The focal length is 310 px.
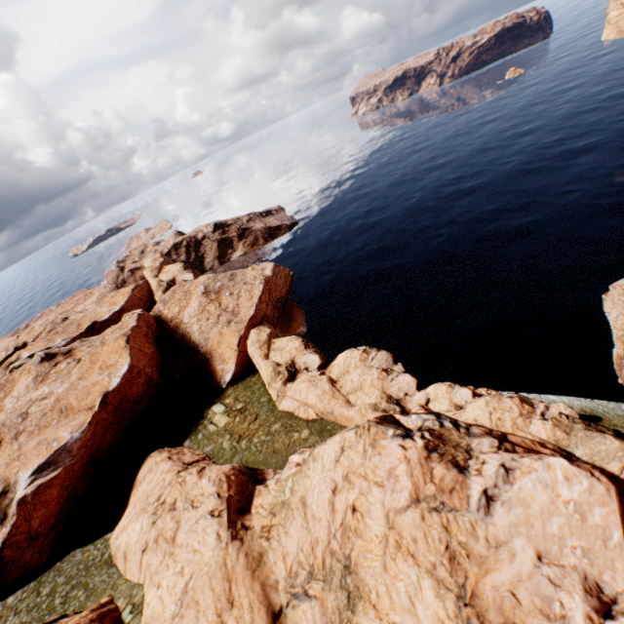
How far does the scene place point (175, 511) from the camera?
2412 cm

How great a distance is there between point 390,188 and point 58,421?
258 ft

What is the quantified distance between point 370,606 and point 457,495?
24.0 ft

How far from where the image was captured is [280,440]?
102 feet

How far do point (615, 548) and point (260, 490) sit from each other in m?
21.1

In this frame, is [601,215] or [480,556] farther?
[601,215]

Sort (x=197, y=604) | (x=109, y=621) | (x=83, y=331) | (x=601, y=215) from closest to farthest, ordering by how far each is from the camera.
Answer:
(x=197, y=604)
(x=109, y=621)
(x=601, y=215)
(x=83, y=331)

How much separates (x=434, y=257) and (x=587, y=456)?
34.2m

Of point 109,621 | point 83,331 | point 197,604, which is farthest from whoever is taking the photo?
point 83,331

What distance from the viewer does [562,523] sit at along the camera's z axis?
1598cm

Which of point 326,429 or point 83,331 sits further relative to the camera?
point 83,331

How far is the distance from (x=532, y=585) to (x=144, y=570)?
79.1 ft

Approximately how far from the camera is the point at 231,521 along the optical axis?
73.0 feet

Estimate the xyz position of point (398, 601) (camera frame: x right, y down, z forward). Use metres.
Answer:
(4.39, 14.69, 15.86)

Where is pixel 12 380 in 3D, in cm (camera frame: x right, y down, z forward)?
(-4823, 1106, 5019)

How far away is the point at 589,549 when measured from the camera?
15508 mm

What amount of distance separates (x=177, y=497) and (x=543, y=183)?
226 feet

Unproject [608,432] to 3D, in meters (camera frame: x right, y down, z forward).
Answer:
(20.77, 8.42, 21.83)

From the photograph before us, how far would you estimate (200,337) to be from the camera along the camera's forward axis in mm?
50125

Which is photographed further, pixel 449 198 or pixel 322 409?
pixel 449 198

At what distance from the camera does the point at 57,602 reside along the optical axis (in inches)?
915

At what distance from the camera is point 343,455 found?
68.1 feet

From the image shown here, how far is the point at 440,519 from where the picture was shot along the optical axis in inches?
673
